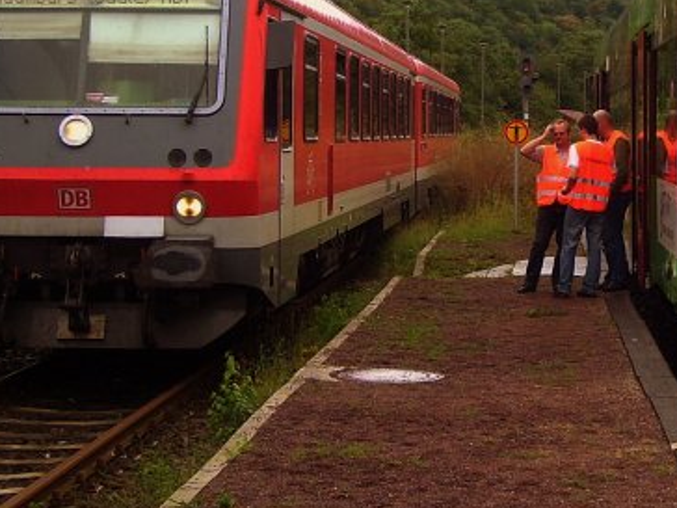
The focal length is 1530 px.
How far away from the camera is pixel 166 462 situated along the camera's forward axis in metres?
8.92

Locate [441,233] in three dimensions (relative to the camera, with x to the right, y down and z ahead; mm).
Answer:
(1655, -327, 24534)

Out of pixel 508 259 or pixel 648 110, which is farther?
pixel 508 259

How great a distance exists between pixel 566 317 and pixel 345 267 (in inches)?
221

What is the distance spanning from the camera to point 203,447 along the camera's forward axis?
30.5ft

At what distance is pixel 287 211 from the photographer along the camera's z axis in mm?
11575

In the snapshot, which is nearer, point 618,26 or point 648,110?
point 648,110

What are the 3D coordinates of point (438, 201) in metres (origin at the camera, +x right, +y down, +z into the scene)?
(1.89, -0.99, 29.07)

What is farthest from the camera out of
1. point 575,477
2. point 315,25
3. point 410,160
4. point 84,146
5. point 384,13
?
point 384,13

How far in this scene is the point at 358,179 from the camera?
16.3 m

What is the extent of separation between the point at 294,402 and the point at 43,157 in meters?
2.54

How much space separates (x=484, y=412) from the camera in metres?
8.79

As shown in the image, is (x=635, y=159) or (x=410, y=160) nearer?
(x=635, y=159)

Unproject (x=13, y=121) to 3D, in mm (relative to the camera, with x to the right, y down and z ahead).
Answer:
(-2134, -878, 10355)

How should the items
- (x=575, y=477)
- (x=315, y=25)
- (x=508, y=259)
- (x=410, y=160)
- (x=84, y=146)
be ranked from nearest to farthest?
(x=575, y=477)
(x=84, y=146)
(x=315, y=25)
(x=508, y=259)
(x=410, y=160)

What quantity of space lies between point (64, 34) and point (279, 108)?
1.63 m

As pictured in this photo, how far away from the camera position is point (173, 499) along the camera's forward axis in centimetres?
672

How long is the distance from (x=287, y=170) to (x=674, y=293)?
326cm

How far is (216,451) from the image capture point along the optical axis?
838cm

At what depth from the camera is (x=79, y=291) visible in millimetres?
10330

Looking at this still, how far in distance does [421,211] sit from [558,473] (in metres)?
19.4

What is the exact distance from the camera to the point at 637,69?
12803 mm

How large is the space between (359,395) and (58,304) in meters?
2.29
